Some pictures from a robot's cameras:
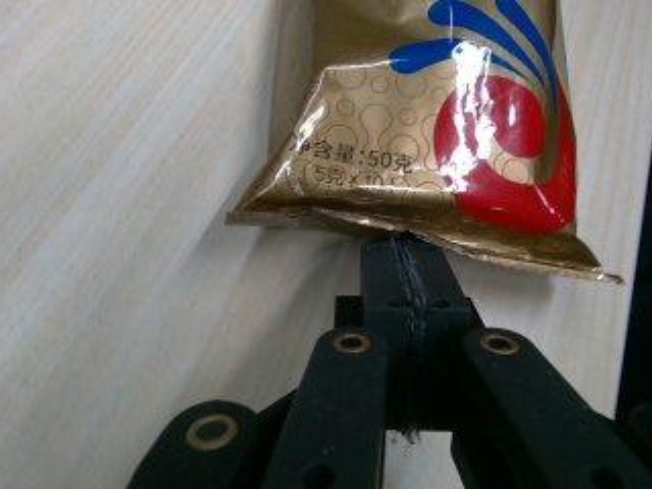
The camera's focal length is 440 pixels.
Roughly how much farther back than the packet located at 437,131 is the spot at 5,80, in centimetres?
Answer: 2.4 centimetres
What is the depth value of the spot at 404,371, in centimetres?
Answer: 7.6 centimetres
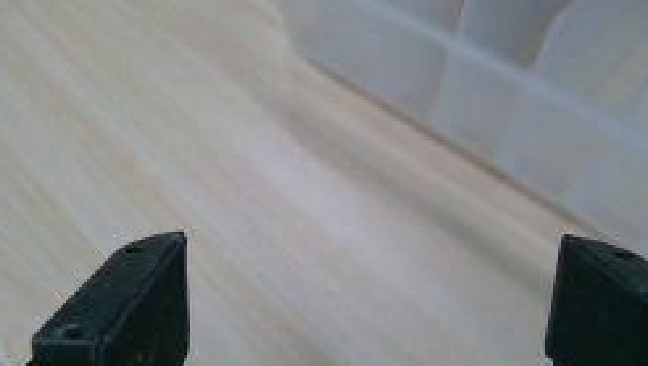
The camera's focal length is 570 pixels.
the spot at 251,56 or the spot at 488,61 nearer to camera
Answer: the spot at 488,61
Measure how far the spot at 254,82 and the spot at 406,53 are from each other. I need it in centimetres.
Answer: 7.2 centimetres
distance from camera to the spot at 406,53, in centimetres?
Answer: 17.9 centimetres
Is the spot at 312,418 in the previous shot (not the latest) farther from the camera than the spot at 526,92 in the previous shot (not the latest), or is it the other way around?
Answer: the spot at 526,92 in the previous shot (not the latest)
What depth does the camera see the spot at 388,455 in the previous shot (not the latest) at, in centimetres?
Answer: 10.0 centimetres
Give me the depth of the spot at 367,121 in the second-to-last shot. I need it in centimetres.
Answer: 8.9 centimetres
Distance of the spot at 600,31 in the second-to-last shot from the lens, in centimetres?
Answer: 16.2 centimetres
